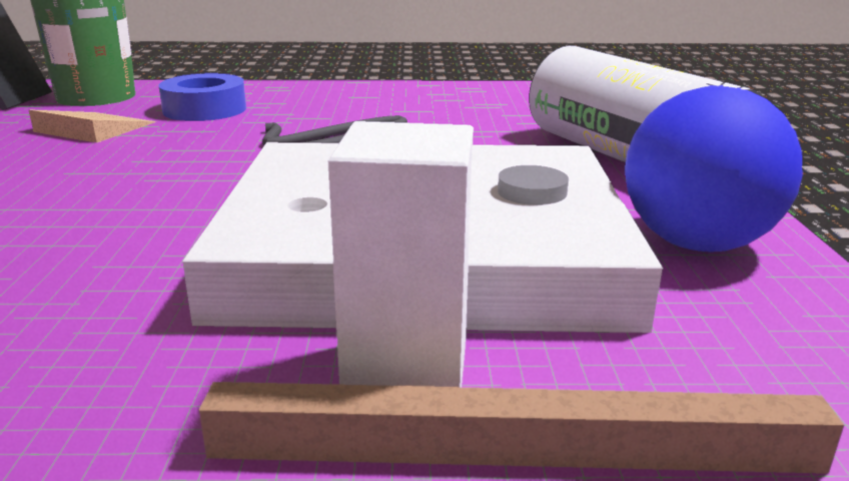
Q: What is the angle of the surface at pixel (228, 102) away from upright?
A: ~0°
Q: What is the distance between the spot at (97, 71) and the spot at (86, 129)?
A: ~8.9 cm
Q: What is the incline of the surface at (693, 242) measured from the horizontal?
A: ~46°
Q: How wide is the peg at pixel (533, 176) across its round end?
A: ~2.8 cm
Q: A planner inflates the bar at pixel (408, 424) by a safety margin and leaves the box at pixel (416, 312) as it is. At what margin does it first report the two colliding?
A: ~1.0 cm
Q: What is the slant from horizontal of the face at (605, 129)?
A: ~80°
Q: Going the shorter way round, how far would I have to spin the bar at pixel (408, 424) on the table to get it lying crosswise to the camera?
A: ~2°
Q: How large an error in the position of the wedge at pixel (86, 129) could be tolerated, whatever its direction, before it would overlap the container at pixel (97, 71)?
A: ~1.9 cm
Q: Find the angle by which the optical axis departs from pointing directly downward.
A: ~65°
